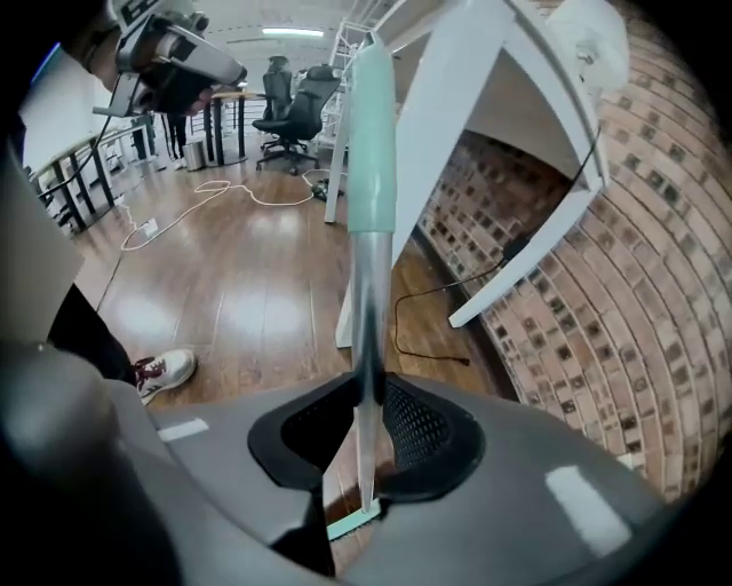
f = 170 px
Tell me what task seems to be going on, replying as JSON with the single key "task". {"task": "sweeping the floor with a broom"}
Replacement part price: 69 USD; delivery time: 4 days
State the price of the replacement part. 69 USD
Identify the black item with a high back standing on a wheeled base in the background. It is an office chair.
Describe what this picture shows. A gripper holds a pole with a mint green grip above a shiny wooden floor, with a white-legged table, a brick-patterned wall, office chairs and a person's shoe in view.
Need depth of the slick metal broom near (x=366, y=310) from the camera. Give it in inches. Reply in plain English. The slick metal broom near (x=366, y=310) sits 3.6 inches from the camera.
